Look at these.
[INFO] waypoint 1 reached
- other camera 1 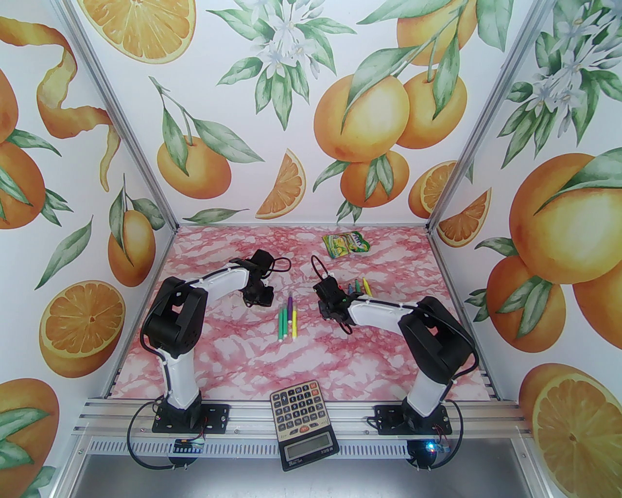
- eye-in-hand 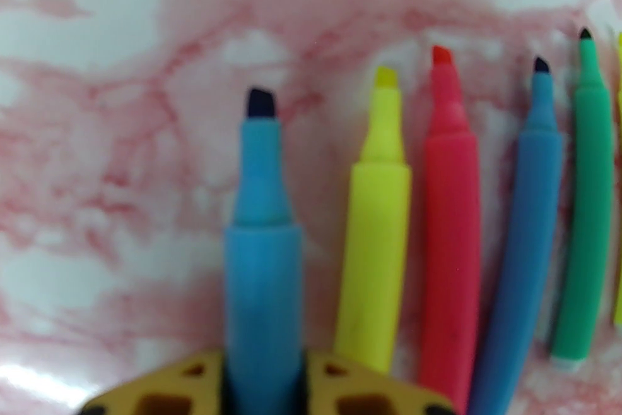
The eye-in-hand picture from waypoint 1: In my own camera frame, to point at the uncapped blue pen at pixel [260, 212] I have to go up.
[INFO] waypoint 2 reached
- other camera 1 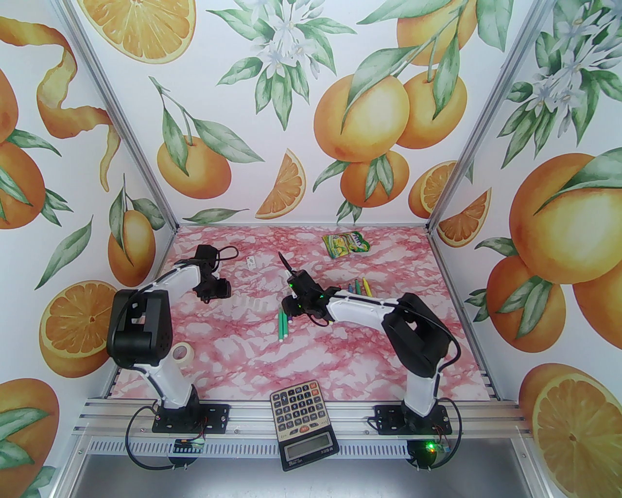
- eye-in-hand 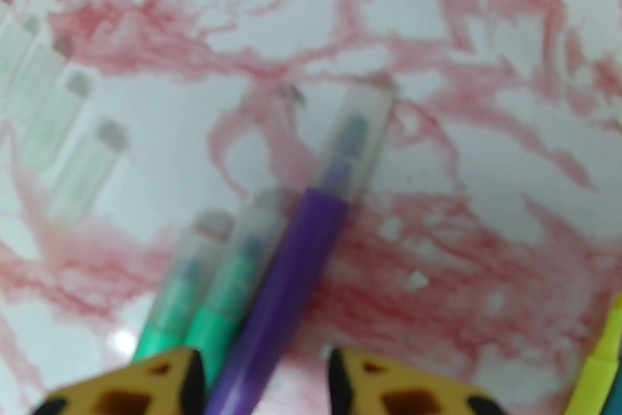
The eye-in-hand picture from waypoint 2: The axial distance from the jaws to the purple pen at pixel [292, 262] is 1.6 inches.
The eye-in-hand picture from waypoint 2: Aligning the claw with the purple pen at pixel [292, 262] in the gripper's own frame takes 0.2 inches right and 0.0 inches up.
